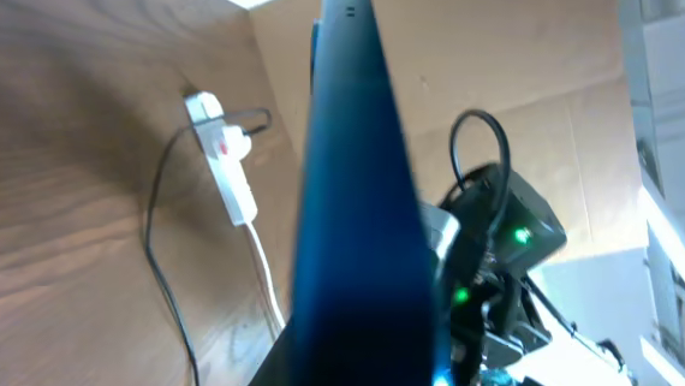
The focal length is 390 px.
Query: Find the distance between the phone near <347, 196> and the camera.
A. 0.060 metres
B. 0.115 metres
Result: A
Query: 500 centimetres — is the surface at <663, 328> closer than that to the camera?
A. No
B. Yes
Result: B
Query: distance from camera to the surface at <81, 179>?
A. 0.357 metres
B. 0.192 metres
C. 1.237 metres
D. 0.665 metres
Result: A
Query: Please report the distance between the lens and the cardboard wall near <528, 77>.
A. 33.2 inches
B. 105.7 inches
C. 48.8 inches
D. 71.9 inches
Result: A
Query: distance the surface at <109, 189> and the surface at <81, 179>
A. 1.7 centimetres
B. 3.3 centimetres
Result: B
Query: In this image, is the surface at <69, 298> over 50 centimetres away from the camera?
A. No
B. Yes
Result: A
